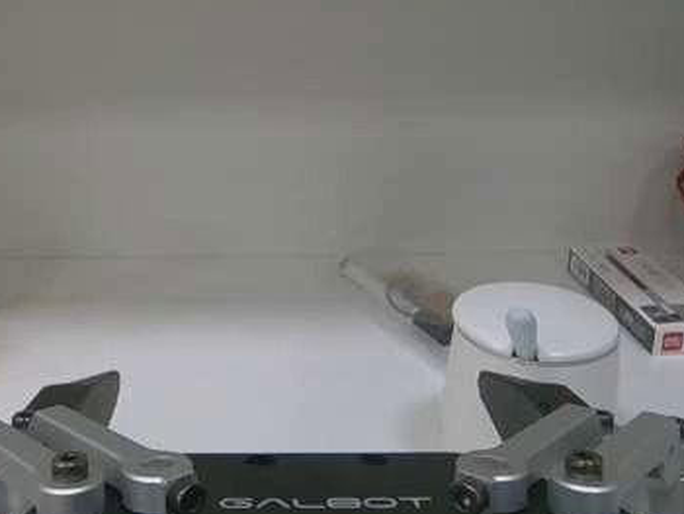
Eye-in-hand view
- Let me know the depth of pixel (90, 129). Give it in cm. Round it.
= 67
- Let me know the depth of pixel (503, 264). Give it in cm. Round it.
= 71
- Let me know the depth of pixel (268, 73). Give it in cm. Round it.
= 66
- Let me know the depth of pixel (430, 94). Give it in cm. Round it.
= 67
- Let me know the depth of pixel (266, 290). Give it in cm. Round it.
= 66
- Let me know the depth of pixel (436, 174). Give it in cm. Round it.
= 70
